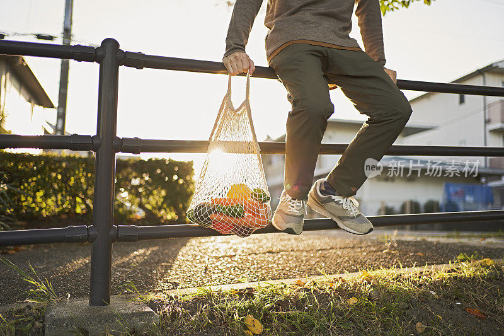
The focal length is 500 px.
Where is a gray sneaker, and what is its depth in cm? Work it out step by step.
Position in the image: (339, 210)
Opposite edges: (310, 191), (371, 231)
Apparent size = √((371 - 310)² + (231 - 191)²) = 73 px
Real size ≈ 29.2 cm
Distance = focal length · real size / apparent size = 500 · 29.2 / 73 = 200.0 cm
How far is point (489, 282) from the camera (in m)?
2.12
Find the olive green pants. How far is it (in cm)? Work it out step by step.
Position in the image: (319, 108)
Opposite edges: (334, 48), (341, 193)
Apparent size = √((341 - 334)² + (193 - 48)²) = 145 px
Real size ≈ 56.5 cm
Distance = focal length · real size / apparent size = 500 · 56.5 / 145 = 194.8 cm
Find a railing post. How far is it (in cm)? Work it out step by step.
Position in the image: (104, 176)
Opposite edges: (99, 305), (110, 38)
Apparent size = √((110 - 99)² + (305 - 38)²) = 267 px
Real size ≈ 92.5 cm
Distance = focal length · real size / apparent size = 500 · 92.5 / 267 = 173.2 cm
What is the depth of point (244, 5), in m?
1.97
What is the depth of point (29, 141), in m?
1.67
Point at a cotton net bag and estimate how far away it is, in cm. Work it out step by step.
Position in the image: (232, 174)
Opposite edges: (229, 232), (230, 75)
Apparent size = √((230 - 229)² + (232 - 75)²) = 157 px
Real size ≈ 56.5 cm
Distance = focal length · real size / apparent size = 500 · 56.5 / 157 = 179.9 cm
